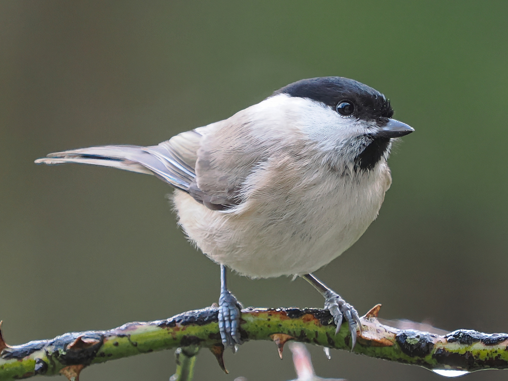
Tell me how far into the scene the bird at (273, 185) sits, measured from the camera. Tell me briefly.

The bird at (273, 185) sits about 22.4 centimeters away.

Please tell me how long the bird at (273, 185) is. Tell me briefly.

around 10.8 centimeters

